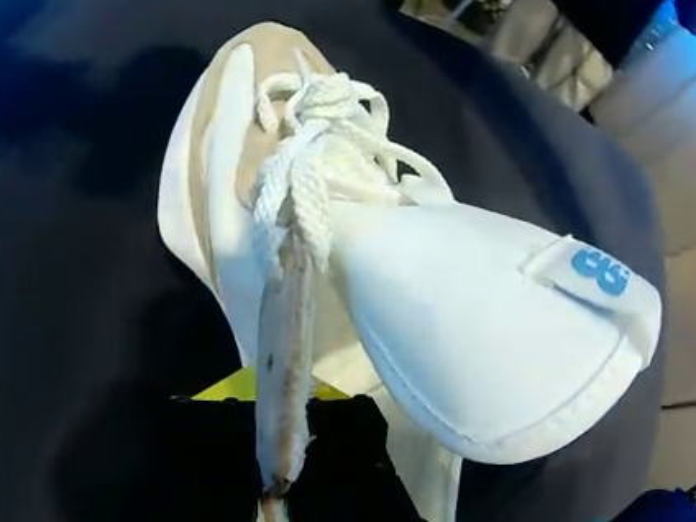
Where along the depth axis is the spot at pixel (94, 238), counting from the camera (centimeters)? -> Close to 19.4 cm.
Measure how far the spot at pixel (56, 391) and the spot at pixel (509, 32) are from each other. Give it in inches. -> It's about 45.8 in.
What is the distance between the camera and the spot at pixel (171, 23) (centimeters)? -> Close to 25.6 cm.
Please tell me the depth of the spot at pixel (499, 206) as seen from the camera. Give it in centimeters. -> I'd say 32.5 cm.
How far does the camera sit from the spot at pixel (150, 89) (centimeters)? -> I'd say 23.3 cm.
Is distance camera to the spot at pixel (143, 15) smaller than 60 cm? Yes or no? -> Yes.
